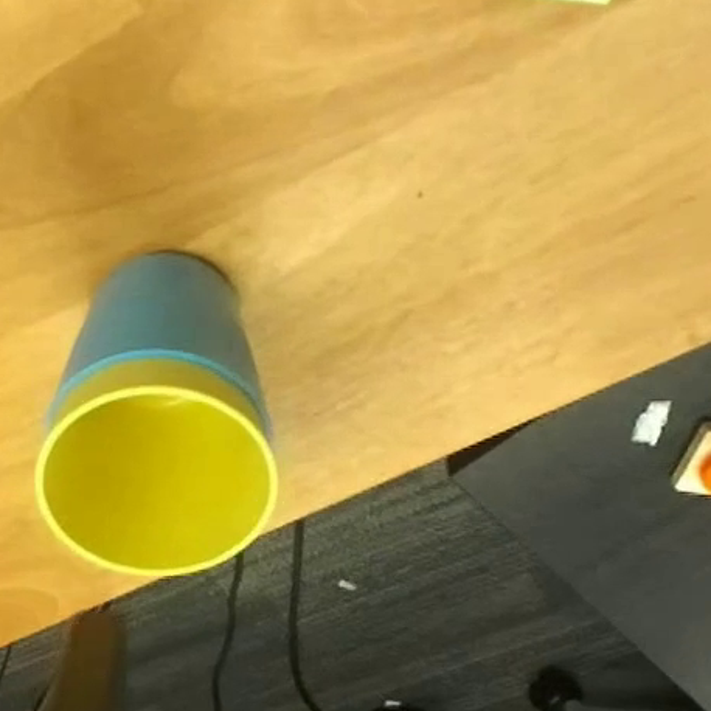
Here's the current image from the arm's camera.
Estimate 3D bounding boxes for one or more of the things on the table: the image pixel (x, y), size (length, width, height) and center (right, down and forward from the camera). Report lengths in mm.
1. blue cup: [177, 306]; [66, 22, 83]; [-68, -17, 397] mm

